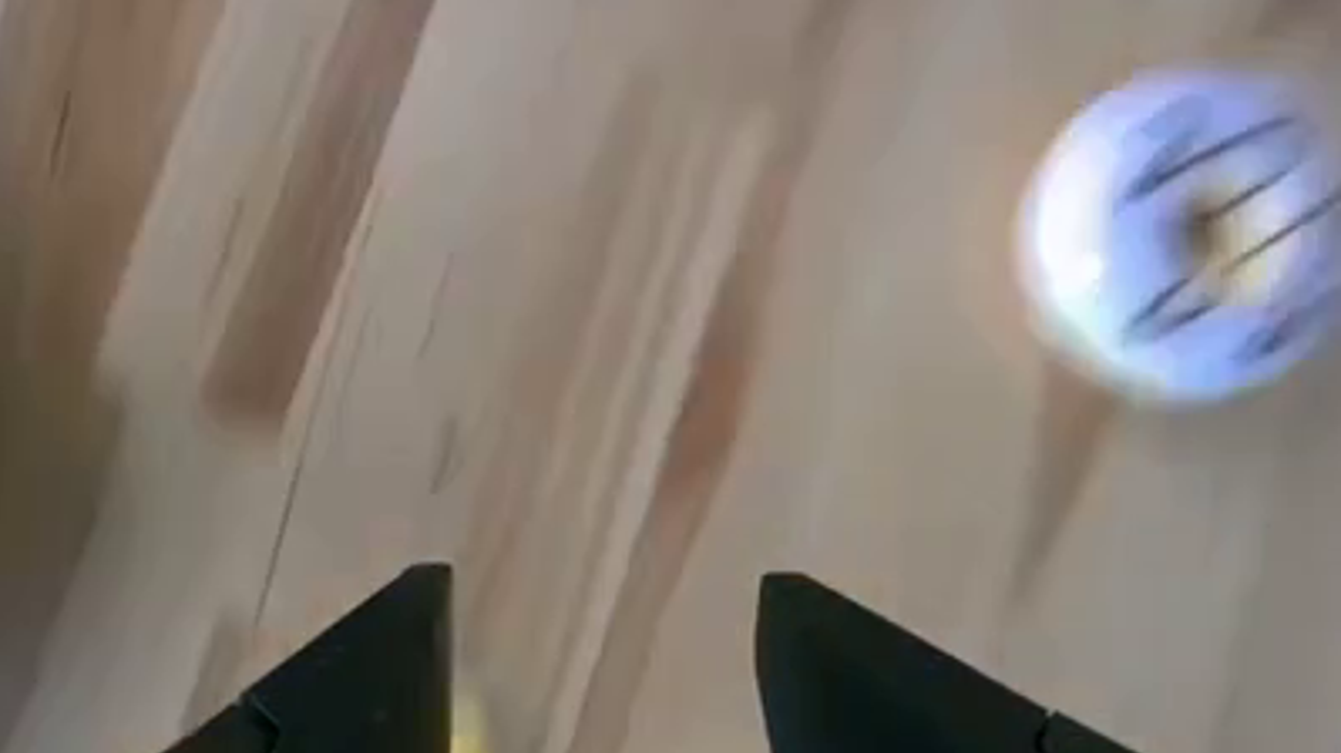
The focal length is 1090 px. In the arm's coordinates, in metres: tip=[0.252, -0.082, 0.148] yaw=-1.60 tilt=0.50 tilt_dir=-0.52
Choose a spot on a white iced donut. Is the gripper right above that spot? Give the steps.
White iced donut: at (1188, 240)
Going straight down, the gripper lands at: (416, 573)
Offset right in the image ≈ 0.188 m
Offset up in the image ≈ 0.082 m
Image right, in the arm's axes = (cos(yaw), sin(yaw)) = (cos(-1.60), sin(-1.60)) = (-0.029, -1.000)
Image up, in the arm's axes = (-sin(yaw), cos(yaw)) = (1.000, -0.029)
Move = offset right · image right + offset up · image up = 0.188 · (-0.029, -1.000) + 0.082 · (1.000, -0.029) = (0.077, -0.190) m
Target = tip + move = (0.252, -0.082) + (0.077, -0.190) = (0.329, -0.272) m
Distance to move = √(0.077² + (-0.190)²) = 0.205 m
Lined up (within 0.02 m)? 0.205 ≥ 0.02, so no
